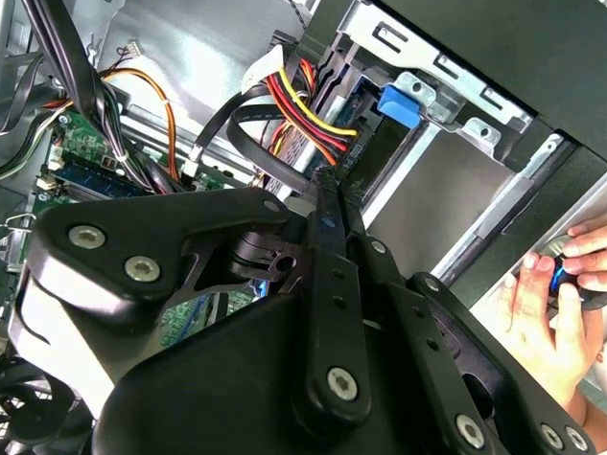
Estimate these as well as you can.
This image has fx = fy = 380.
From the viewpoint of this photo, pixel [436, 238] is 22 cm away.
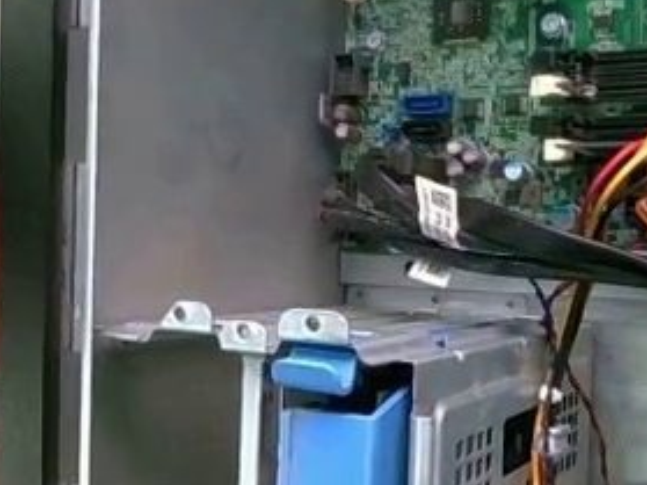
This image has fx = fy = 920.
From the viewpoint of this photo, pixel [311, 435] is 19 cm away.
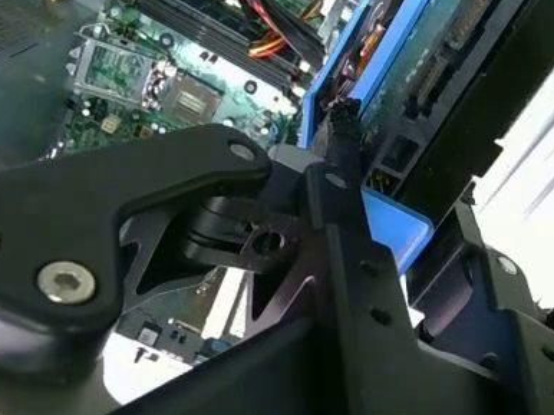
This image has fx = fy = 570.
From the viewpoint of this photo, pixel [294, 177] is 12 cm away.
